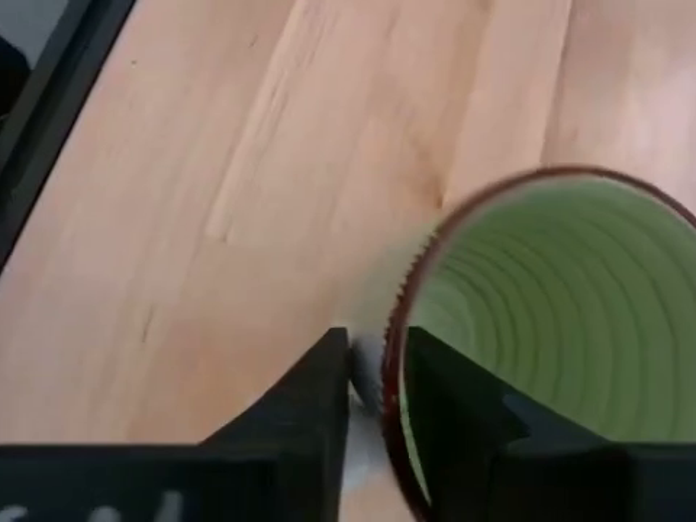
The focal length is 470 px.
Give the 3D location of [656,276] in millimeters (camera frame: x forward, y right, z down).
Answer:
(96, 62, 3)

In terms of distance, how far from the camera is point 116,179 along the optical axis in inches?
6.69

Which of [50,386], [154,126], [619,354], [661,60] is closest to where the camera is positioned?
[619,354]

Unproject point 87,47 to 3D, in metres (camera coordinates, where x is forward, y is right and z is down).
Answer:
(0.173, -0.098, -0.081)

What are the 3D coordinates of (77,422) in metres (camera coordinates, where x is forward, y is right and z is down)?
(0.153, -0.090, 0.054)

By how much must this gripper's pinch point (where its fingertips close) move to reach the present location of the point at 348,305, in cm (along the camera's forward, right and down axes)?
(8.2, -0.8, -0.1)

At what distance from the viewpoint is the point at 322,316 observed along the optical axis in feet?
0.614

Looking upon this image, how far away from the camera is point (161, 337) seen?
0.545 ft

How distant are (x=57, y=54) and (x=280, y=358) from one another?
140 mm

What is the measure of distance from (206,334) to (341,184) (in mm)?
82

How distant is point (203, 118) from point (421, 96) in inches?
3.92

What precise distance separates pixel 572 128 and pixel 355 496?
0.207m

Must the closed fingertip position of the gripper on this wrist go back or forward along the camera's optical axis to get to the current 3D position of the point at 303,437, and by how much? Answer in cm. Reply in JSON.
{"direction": "back", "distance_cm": 5.1}

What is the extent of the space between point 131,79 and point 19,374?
113mm

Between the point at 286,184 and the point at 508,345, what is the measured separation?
106 millimetres

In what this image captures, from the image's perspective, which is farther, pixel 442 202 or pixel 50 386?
pixel 442 202

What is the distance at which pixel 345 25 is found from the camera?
0.697 feet

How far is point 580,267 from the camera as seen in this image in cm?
10.8

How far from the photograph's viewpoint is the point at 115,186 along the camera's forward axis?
0.556 feet

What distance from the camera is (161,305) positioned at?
6.62 inches

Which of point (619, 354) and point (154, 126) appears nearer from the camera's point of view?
point (619, 354)

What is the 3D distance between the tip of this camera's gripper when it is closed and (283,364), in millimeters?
79

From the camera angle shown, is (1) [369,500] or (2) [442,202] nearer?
(1) [369,500]

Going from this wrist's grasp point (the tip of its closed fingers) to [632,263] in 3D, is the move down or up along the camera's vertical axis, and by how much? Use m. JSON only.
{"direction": "up", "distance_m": 0.019}

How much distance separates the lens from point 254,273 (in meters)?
0.181

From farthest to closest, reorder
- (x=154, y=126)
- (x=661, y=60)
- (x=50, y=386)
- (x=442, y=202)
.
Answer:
(x=661, y=60) → (x=442, y=202) → (x=154, y=126) → (x=50, y=386)

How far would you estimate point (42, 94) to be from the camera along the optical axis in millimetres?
166
